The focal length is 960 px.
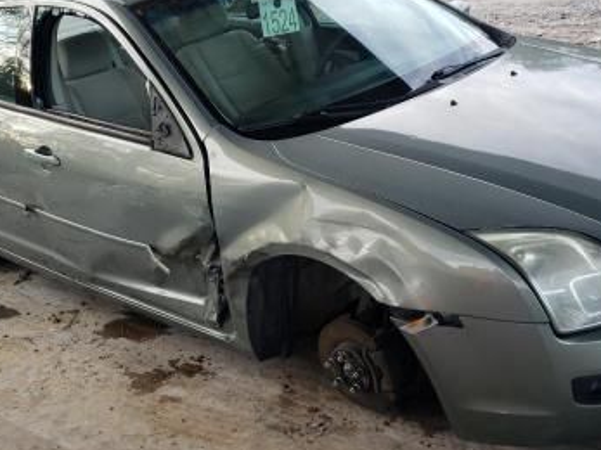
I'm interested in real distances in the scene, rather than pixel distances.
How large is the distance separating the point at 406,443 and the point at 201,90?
1.40 metres

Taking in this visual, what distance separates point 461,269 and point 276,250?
2.22 feet

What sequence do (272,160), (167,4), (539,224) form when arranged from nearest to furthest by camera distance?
(539,224) → (272,160) → (167,4)

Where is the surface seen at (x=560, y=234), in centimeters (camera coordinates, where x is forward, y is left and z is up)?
(260, -71, -3)

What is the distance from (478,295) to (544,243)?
23cm

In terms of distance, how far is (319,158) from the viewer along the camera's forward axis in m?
3.03

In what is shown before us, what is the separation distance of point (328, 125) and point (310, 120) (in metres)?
0.08

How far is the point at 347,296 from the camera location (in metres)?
3.25

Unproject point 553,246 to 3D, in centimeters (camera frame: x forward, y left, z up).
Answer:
(260, -69, -6)

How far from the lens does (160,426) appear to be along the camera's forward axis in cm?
351

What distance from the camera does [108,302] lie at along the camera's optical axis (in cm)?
436

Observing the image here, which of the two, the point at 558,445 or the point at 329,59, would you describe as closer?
the point at 558,445

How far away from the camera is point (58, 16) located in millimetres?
3866

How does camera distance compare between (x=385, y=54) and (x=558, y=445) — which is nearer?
(x=558, y=445)

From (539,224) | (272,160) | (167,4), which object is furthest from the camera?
(167,4)

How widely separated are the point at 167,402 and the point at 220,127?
111 centimetres

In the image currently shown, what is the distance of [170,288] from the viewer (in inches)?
140

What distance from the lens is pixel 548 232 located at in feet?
8.54

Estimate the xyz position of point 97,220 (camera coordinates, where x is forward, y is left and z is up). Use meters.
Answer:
(3.72, 0.78, 0.02)

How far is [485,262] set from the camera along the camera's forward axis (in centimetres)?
260

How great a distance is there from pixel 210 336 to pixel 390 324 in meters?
0.75

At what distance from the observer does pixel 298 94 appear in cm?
344
